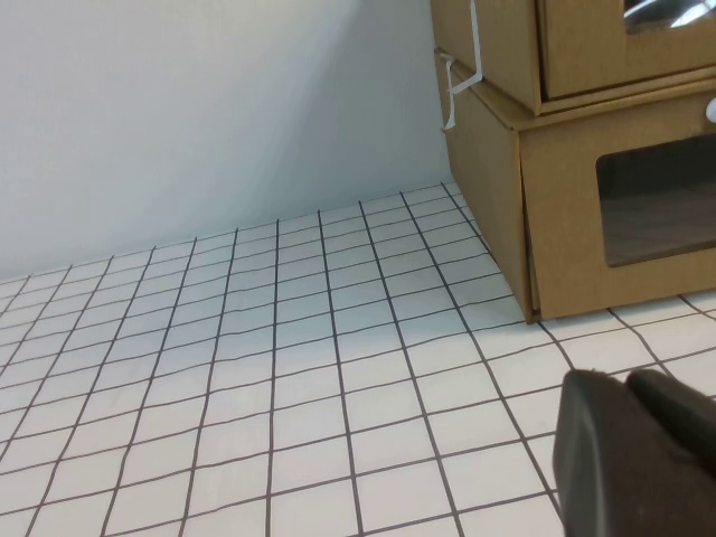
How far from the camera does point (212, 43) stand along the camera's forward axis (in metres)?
0.691

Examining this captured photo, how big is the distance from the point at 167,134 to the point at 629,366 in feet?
1.737

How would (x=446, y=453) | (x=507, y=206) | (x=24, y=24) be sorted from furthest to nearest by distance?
(x=24, y=24) → (x=507, y=206) → (x=446, y=453)

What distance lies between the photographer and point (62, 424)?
0.500 meters

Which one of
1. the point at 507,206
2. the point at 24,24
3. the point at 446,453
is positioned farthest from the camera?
the point at 24,24

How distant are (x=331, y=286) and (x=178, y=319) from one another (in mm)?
142

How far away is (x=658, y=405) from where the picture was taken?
0.334 feet

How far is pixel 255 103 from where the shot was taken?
0.724 m

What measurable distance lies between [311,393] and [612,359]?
197 mm

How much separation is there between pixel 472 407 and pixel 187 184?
47.0 cm

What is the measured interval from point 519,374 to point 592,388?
13.21 inches

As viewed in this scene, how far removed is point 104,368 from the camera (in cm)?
56.3

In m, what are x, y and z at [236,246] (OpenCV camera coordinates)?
(-0.135, -0.031, 0.743)

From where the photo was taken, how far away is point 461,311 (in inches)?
20.40

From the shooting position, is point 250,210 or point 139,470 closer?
point 139,470

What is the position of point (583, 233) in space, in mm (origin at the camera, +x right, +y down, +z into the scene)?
(147, -28, 451)

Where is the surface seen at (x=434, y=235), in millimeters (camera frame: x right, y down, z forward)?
(71, -39, 655)

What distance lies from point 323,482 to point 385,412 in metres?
0.065

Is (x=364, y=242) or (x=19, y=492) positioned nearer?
(x=19, y=492)

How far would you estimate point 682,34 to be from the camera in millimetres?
404

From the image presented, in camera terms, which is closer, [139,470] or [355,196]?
[139,470]

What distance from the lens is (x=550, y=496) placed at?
1.124 feet

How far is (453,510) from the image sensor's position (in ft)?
1.141
